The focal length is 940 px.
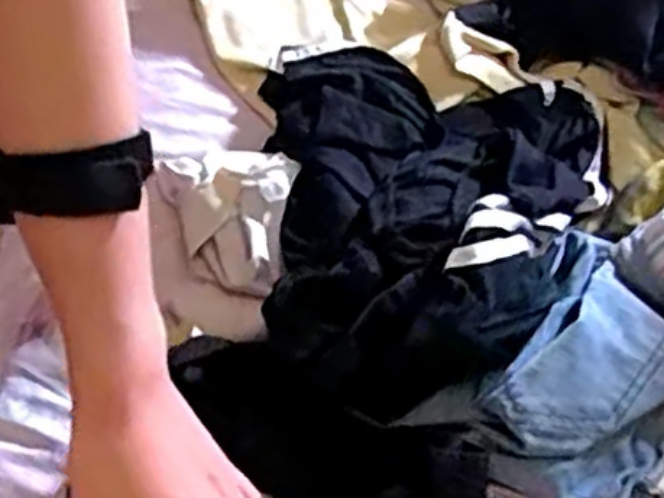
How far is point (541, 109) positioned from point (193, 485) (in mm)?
394

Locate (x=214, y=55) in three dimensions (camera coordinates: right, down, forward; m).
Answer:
(-0.092, -0.151, 0.732)

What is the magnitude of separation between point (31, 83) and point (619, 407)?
0.36 metres

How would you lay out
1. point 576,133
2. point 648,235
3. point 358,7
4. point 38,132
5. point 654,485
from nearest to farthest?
point 38,132 → point 654,485 → point 648,235 → point 576,133 → point 358,7

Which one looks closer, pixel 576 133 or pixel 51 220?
pixel 51 220

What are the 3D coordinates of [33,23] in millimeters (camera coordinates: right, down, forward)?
(-113, -85, 352)

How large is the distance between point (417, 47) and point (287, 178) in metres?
0.15

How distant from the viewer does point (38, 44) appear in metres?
0.35

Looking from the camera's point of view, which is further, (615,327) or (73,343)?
(615,327)

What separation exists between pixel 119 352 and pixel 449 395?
9.44 inches

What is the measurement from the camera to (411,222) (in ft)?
1.88

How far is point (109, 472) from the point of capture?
396 millimetres

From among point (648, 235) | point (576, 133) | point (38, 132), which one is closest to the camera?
point (38, 132)

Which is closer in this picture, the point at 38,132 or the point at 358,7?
the point at 38,132

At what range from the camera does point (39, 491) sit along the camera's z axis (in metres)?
0.62

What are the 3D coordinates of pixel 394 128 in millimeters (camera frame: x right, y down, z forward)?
(43, -83, 643)

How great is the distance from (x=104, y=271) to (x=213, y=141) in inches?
13.87

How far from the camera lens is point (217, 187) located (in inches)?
25.22

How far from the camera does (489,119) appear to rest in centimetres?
66.8

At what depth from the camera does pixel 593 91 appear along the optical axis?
67.3cm

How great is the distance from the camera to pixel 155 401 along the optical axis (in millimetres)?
406

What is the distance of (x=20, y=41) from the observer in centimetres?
35.7

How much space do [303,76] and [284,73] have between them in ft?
0.09
